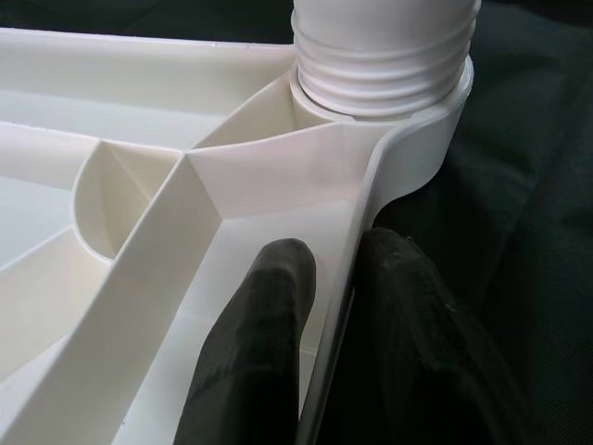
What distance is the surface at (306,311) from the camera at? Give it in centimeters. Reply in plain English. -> In this image, the depth of the surface at (306,311) is roughly 7.9 cm.
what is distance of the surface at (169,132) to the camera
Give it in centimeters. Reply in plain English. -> In this image, the depth of the surface at (169,132) is roughly 18.6 cm.
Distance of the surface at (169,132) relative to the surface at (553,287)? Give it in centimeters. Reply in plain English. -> The segment joining the surface at (553,287) and the surface at (169,132) has a length of 17.4 cm.
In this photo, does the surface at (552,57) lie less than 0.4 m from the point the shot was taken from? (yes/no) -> Yes
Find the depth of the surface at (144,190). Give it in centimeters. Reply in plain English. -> The surface at (144,190) lies at roughly 14.9 cm from the camera.
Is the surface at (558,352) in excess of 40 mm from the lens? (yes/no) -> Yes
